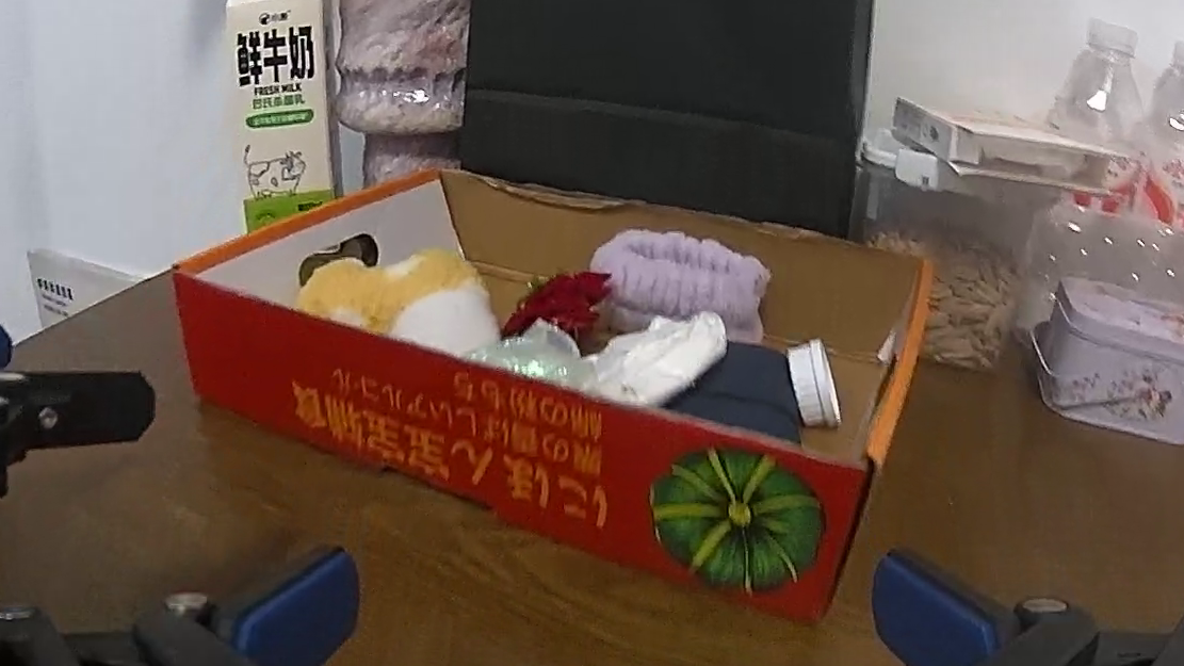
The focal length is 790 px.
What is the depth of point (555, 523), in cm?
29.1
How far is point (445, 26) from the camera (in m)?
0.50
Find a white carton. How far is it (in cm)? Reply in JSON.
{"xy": [275, 10], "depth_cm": 48.1}
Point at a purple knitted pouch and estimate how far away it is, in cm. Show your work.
Position in the image: (678, 275)
Opposite edges: (611, 278), (765, 291)
Apparent size = √((765 - 611)² + (291 - 278)²) = 155 px
Physical size ≈ 8.3 cm
Distance from the camera = focal length × physical size / apparent size = 790 × 8.3 / 155 = 42.3 cm
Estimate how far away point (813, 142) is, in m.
0.42
